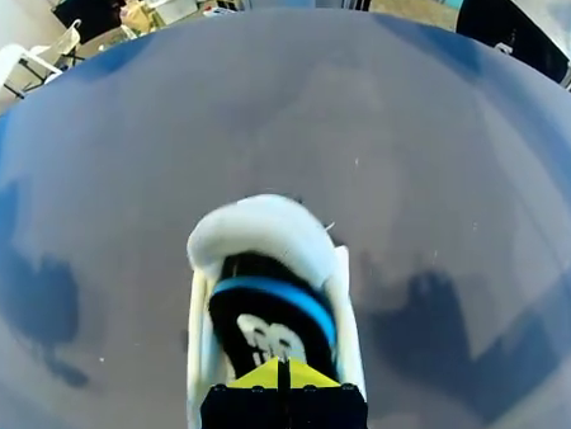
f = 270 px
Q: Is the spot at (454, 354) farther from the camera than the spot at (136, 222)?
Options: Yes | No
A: No
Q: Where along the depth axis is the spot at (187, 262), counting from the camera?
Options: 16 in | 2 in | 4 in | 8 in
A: 8 in
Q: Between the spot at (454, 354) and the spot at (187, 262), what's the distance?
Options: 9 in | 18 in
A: 9 in
